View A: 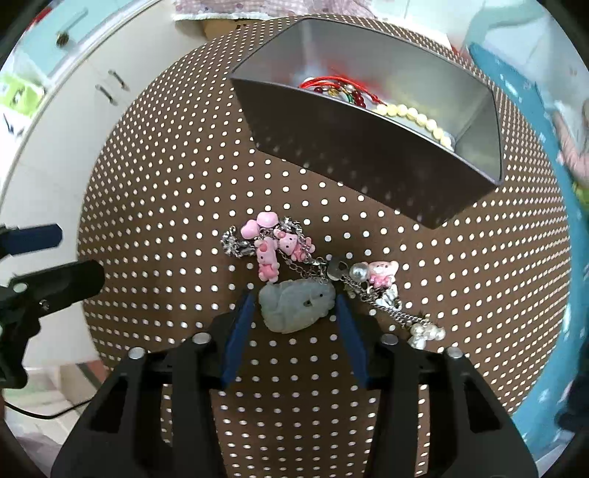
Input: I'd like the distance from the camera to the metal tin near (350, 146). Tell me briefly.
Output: Maybe 3.9 inches.
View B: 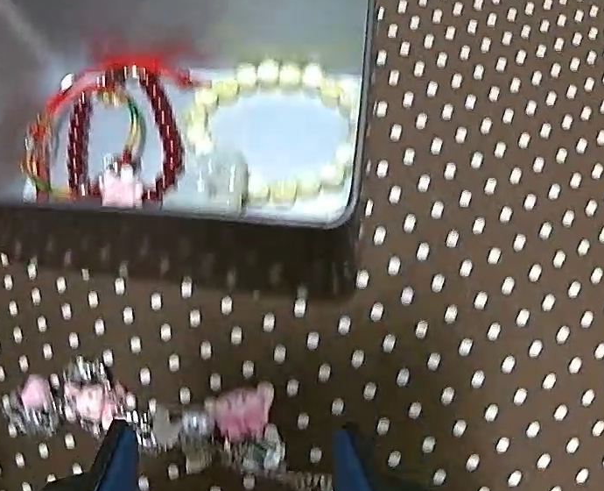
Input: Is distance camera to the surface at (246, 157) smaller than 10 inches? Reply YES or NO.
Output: YES.
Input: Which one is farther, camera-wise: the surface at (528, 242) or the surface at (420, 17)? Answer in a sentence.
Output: The surface at (420, 17) is more distant.
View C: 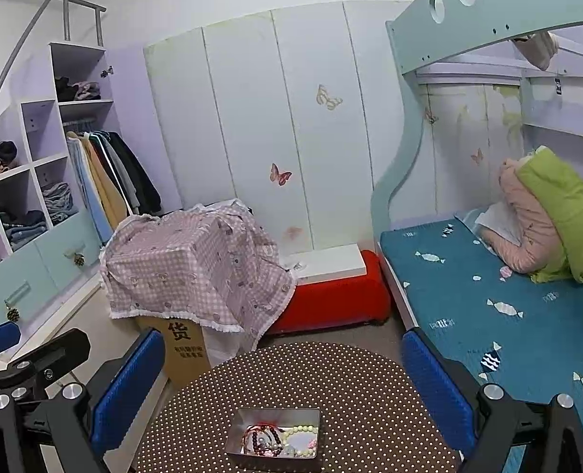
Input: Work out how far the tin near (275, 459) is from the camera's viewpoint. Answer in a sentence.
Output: I'd estimate 13.0 inches.
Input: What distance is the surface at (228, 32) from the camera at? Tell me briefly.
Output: 51.6 inches from the camera.
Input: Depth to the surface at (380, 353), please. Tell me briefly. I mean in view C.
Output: Roughly 54.4 inches.
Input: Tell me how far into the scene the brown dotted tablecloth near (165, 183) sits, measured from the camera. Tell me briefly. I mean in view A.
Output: Somewhere near 6.1 inches.
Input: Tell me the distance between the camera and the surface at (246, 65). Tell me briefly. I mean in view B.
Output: Looks like 8.3 inches.
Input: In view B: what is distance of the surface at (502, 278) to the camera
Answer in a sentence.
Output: It's roughly 7.1 inches from the lens.
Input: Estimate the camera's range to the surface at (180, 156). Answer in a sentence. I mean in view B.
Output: I'd say 8.0 inches.
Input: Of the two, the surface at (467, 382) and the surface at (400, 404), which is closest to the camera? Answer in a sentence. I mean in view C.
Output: The surface at (467, 382) is nearer the lens.
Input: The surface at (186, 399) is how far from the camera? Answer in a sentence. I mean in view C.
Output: Its depth is about 20.6 inches.
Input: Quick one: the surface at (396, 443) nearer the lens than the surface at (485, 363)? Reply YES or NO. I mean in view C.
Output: YES.
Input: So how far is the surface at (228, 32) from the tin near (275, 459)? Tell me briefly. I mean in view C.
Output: Around 69.6 inches.
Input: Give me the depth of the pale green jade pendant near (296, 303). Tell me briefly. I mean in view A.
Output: 4.5 inches, roughly.
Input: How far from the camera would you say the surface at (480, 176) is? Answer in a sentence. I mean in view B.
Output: It's about 7.6 inches away.
